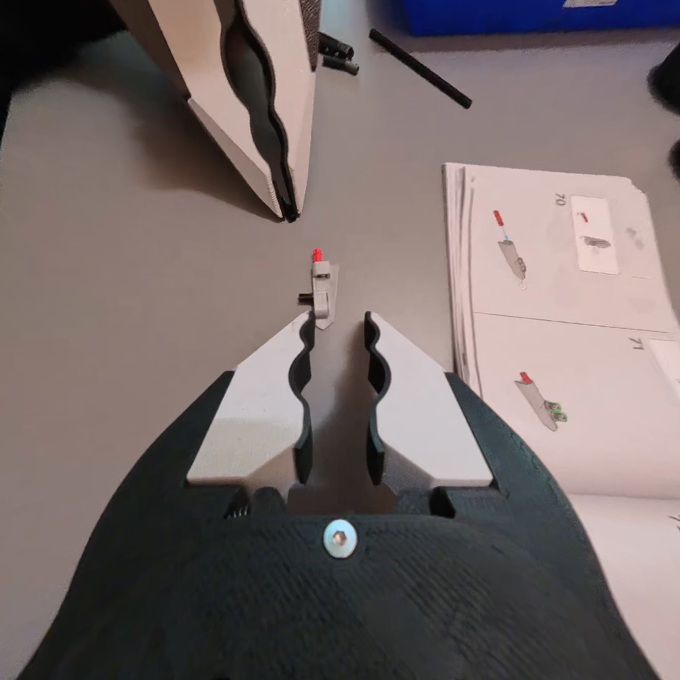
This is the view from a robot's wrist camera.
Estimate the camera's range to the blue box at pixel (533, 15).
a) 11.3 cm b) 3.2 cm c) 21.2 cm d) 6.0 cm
c
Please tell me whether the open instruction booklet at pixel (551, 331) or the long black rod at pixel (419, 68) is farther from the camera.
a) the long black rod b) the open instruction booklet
a
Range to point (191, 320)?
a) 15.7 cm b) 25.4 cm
a
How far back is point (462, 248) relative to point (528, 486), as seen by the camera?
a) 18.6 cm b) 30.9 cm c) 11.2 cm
c
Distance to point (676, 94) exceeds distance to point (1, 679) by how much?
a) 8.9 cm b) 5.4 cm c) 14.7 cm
a
